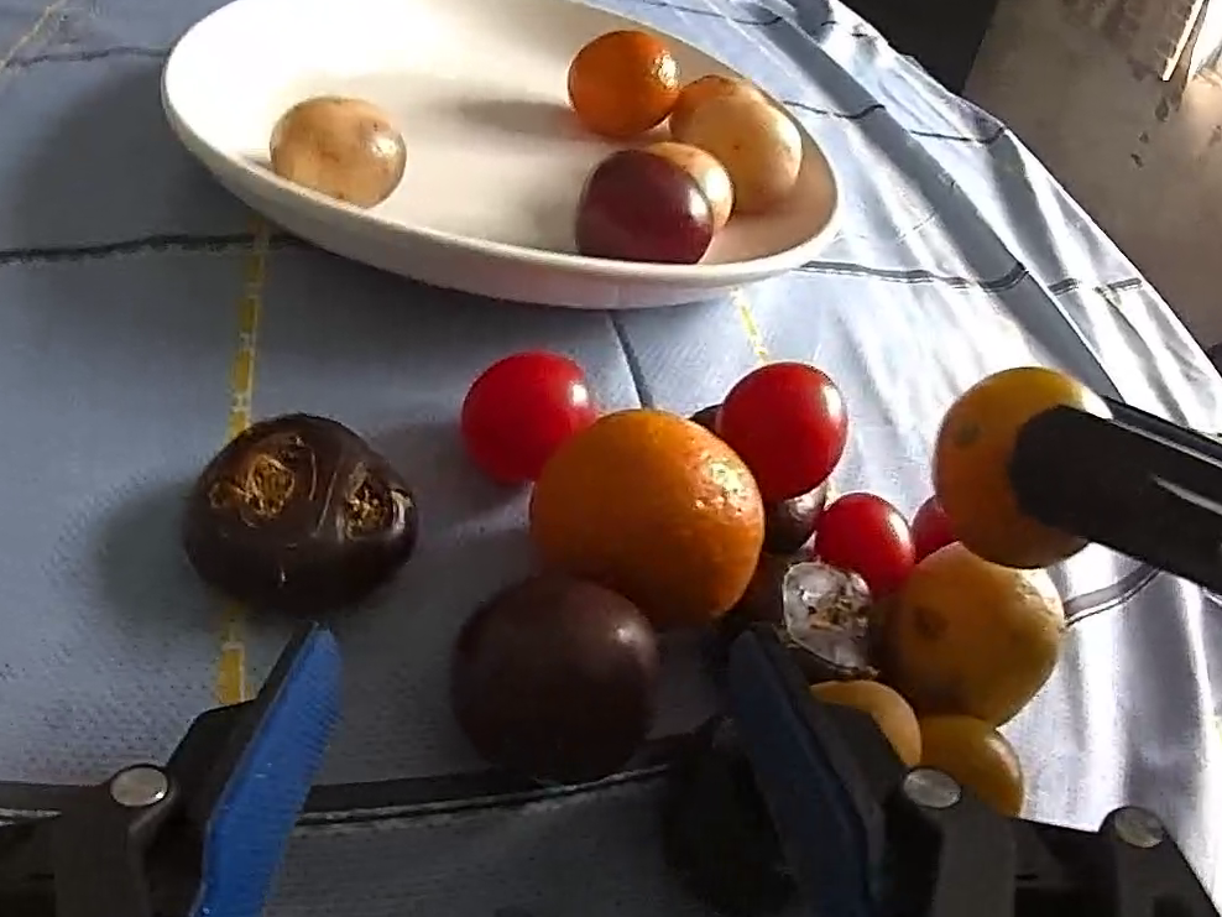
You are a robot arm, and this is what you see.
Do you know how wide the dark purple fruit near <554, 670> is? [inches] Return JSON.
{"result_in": 1.4}
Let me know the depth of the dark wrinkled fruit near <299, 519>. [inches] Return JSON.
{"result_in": 5.6}
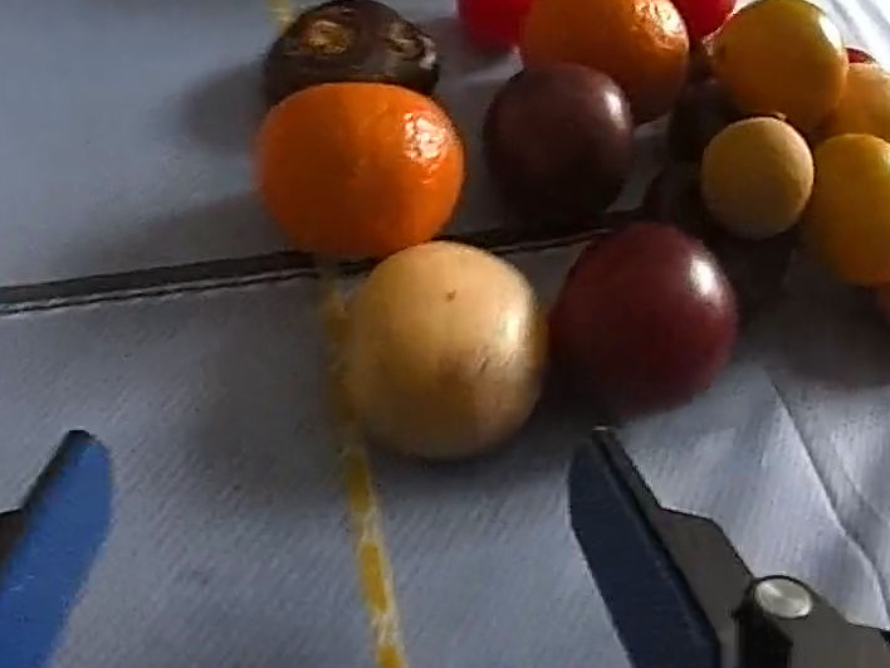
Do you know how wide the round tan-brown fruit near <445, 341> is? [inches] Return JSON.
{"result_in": 1.5}
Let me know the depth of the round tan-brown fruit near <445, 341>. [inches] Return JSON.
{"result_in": 5.6}
